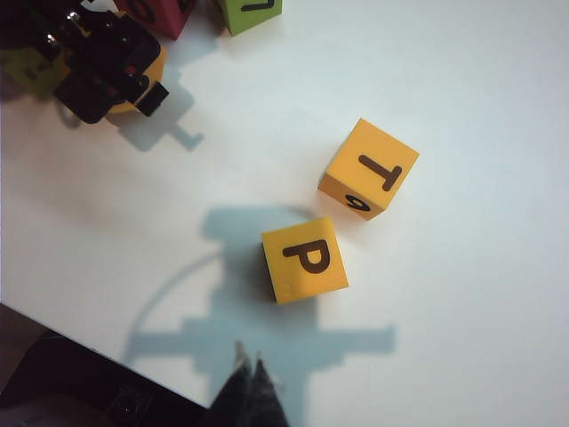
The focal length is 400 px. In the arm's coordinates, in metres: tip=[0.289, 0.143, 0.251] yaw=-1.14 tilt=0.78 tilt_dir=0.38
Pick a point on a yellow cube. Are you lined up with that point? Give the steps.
Yellow cube: pixel (305, 262)
Going straight down, the gripper lands at: (265, 326)
Offset right in the image ≈ 0.026 m
Offset up in the image ≈ 0.044 m
Image right, in the arm's axes = (cos(yaw), sin(yaw)) = (cos(-1.14), sin(-1.14)) = (0.418, -0.909)
Image up, in the arm's axes = (-sin(yaw), cos(yaw)) = (0.909, 0.418)
Move = offset right * image right + offset up * image up = 0.026 * (0.418, -0.909) + 0.044 * (0.909, 0.418) = (0.051, -0.005) m
New position = tip + move = (0.289, 0.143) + (0.051, -0.005) = (0.340, 0.138) m
Distance to move = sqrt(0.051^2 + (-0.005)^2) = 0.051 m
Lined up (within 0.02 m)? 0.051 >= 0.02, so no
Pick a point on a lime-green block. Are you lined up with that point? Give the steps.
Lime-green block: pixel (38, 75)
Going straight down, the gripper lands at: (265, 326)
Offset right in the image ≈ -0.186 m
Offset up in the image ≈ 0.188 m
Image right, in the arm's axes = (cos(yaw), sin(yaw)) = (cos(-1.14), sin(-1.14)) = (0.418, -0.909)
Image up, in the arm's axes = (-sin(yaw), cos(yaw)) = (0.909, 0.418)
Move = offset right * image right + offset up * image up = -0.186 * (0.418, -0.909) + 0.188 * (0.909, 0.418) = (0.093, 0.248) m
New position = tip + move = (0.289, 0.143) + (0.093, 0.248) = (0.382, 0.391) m
Distance to move = sqrt(0.093^2 + 0.248^2) = 0.265 m
Lined up (within 0.02 m)? 0.265 >= 0.02, so no
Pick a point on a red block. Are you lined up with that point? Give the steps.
Red block: pixel (164, 17)
Going straight down, the gripper lands at: (265, 326)
Offset right in the image ≈ -0.089 m
Offset up in the image ≈ 0.238 m
Image right, in the arm's axes = (cos(yaw), sin(yaw)) = (cos(-1.14), sin(-1.14)) = (0.418, -0.909)
Image up, in the arm's axes = (-sin(yaw), cos(yaw)) = (0.909, 0.418)
Move = offset right * image right + offset up * image up = -0.089 * (0.418, -0.909) + 0.238 * (0.909, 0.418) = (0.179, 0.180) m
New position = tip + move = (0.289, 0.143) + (0.179, 0.180) = (0.468, 0.323) m
Distance to move = sqrt(0.179^2 + 0.180^2) = 0.254 m
Lined up (within 0.02 m)? 0.254 >= 0.02, so no
